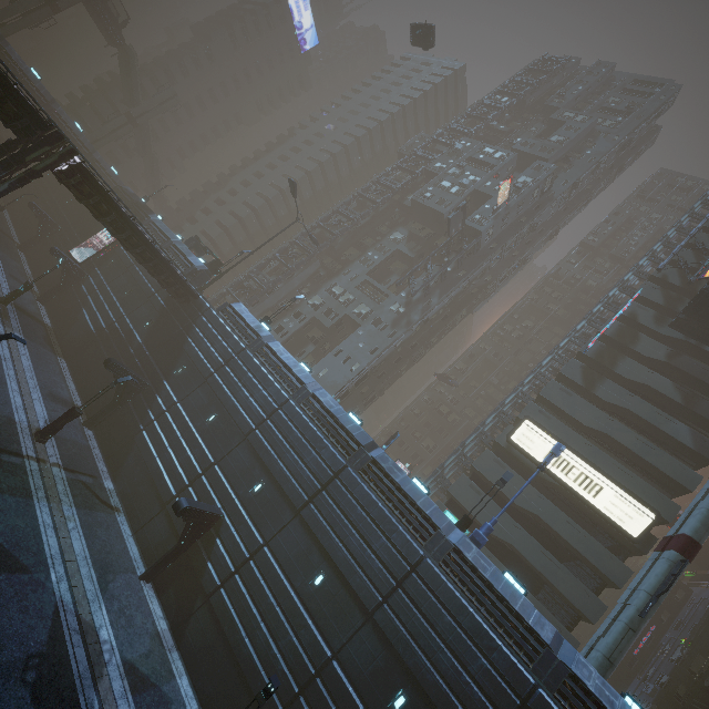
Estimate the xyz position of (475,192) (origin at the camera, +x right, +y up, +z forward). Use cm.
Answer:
(1629, 2179, 4759)

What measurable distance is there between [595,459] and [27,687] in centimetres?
3403

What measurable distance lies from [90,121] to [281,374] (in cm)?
7086

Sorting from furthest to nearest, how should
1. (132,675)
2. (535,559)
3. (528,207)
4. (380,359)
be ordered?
1. (528,207)
2. (380,359)
3. (535,559)
4. (132,675)

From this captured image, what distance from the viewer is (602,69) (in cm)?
5819

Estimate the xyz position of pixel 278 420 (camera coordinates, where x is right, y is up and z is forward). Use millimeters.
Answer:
(-4843, -4207, 22625)

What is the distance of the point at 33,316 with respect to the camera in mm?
31062

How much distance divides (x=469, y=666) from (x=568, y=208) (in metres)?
59.6

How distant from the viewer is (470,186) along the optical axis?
47.7m

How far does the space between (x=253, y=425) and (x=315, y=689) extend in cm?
1333

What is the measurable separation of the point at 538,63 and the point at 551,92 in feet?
22.7

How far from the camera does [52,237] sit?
135 ft

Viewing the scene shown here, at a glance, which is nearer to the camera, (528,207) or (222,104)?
(528,207)

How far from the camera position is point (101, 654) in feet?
45.9

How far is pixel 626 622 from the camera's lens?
650 inches

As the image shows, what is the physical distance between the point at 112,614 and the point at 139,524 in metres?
5.99

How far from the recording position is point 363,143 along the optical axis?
67438 millimetres

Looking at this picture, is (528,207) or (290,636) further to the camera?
(528,207)

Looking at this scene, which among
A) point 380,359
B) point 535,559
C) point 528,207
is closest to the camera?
point 535,559

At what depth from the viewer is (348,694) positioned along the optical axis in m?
15.1

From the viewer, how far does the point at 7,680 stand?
10891mm

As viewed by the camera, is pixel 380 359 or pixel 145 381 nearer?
pixel 145 381

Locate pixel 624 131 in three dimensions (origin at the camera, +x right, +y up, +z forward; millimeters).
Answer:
(39212, 32449, 51531)
